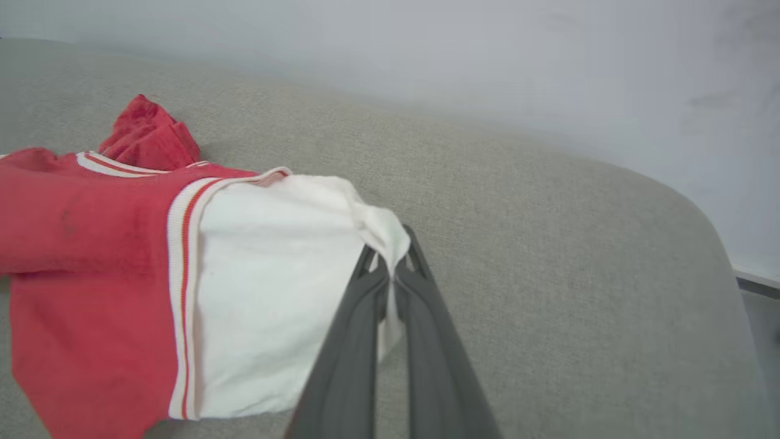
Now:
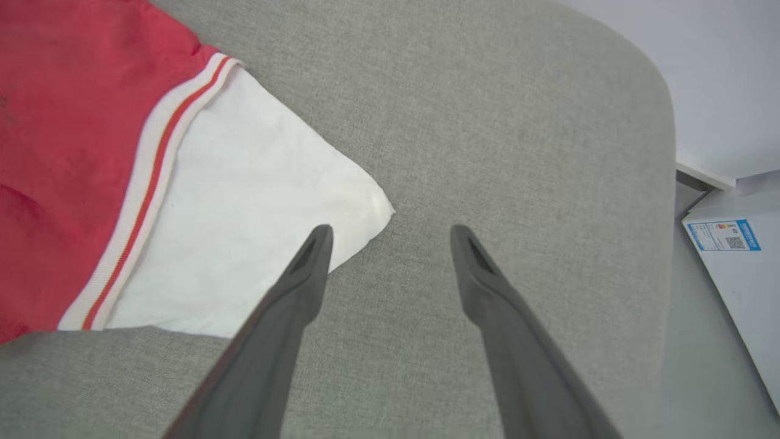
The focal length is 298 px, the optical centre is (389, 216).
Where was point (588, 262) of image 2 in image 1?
[668, 415]
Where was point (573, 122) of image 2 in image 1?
[619, 266]
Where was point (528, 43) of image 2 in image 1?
[561, 200]
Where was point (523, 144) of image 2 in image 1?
[573, 292]
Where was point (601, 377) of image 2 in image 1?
out of view
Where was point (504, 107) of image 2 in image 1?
[550, 259]
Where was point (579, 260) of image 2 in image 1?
[657, 413]
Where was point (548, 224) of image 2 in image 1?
[615, 373]
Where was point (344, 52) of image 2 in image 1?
[408, 223]
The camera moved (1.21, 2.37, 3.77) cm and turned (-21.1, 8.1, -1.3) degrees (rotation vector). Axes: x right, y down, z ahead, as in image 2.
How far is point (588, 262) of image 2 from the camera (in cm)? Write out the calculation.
In image 1: (668, 415)
Lens distortion: too large to triangulate
Depth ≈ 21.0 cm
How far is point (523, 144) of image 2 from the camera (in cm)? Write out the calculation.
In image 1: (573, 292)
Lens distortion: small
Without the rotation = (573, 292) rotated by (21.1, -8.1, 1.3) degrees = (515, 182)
Shift in y = 182 - 144 = 38 px
Pixels from centre = 182 - 216 = -34 px
Depth = (focal length * move down - pixels from centre * move ahead) / shift = (298 * 2.37 - (-34) * 3.77) / 38 = (706.26 - (-128.18)) / 38 = 834.44 / 38 = 22.0 cm
